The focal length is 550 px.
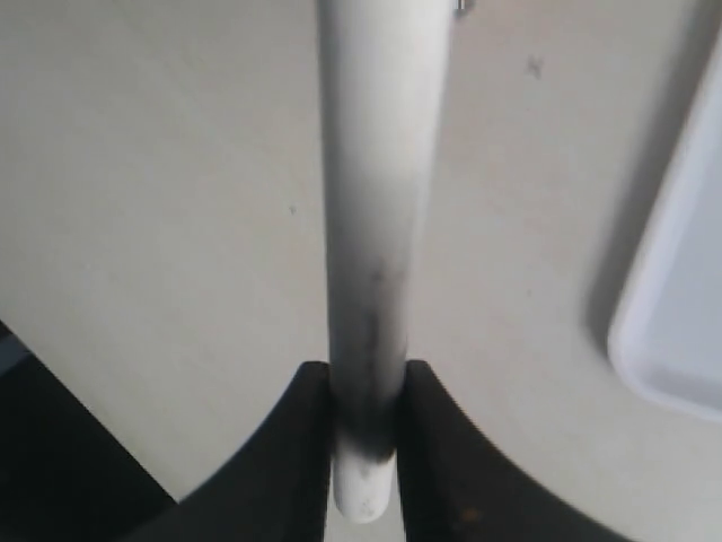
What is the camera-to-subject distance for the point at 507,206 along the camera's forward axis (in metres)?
0.275

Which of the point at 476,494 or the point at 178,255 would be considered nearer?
the point at 476,494

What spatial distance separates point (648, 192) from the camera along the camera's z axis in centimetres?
26.1

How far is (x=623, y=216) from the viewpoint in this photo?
26.6cm

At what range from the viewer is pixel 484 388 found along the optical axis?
296mm

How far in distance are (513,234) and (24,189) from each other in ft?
0.919

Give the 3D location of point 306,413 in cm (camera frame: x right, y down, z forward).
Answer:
(-0.9, 2.7, 9.3)

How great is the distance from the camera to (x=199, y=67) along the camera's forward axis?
292mm

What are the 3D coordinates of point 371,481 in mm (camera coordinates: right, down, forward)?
(3, 47, 112)

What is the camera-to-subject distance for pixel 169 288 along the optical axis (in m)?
0.323

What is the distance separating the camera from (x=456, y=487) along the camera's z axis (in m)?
0.072

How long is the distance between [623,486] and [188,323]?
251mm

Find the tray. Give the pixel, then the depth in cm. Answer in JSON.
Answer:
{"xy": [683, 294], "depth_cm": 26.6}

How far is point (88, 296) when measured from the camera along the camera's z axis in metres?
0.334

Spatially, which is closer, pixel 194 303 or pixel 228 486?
pixel 228 486

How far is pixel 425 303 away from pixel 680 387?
5.08 inches

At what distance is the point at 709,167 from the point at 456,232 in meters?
0.115
